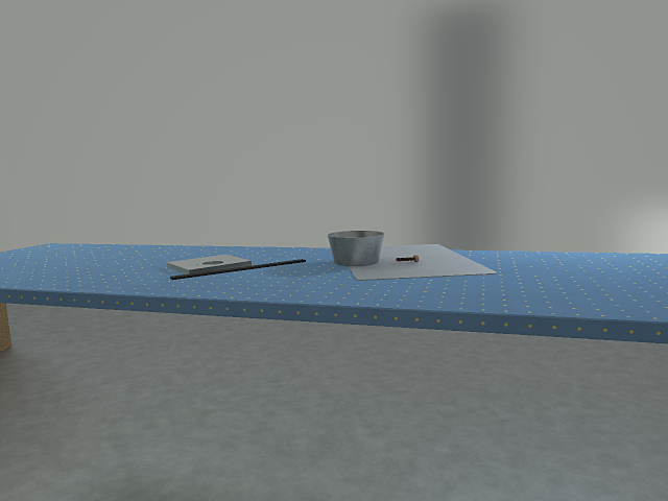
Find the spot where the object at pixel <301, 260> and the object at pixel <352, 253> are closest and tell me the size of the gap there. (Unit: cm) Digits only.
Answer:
7
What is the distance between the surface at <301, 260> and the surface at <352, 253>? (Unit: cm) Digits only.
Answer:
14
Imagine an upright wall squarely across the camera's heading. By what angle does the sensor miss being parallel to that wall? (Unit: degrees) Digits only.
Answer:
9
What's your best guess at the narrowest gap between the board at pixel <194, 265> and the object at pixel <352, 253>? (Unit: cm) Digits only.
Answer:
18
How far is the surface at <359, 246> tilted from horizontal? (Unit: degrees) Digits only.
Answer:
77
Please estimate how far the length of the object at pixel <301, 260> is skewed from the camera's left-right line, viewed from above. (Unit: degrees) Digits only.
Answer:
32
